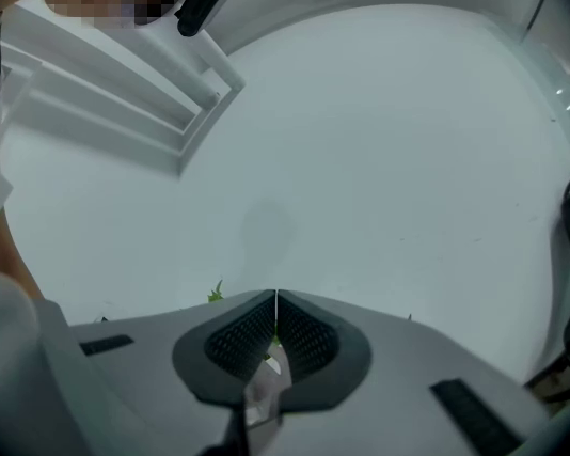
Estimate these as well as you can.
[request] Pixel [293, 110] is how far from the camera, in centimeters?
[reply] ~58.0 centimeters
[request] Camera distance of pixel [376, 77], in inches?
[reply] ~17.8 inches
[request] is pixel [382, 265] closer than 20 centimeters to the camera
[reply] no
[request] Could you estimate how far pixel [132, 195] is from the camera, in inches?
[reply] ~22.9 inches
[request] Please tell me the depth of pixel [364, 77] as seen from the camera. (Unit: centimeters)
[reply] ~47.0 centimeters
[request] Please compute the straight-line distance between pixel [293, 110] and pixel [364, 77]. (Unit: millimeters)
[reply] ~348 millimeters
